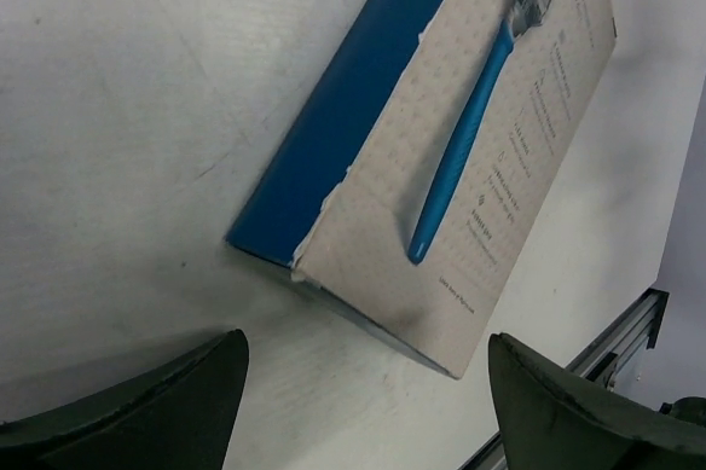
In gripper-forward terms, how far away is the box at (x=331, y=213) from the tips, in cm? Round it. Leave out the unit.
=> 1
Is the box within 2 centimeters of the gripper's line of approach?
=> No.
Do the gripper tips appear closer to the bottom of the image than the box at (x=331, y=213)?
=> Yes.
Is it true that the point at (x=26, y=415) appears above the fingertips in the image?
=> No.
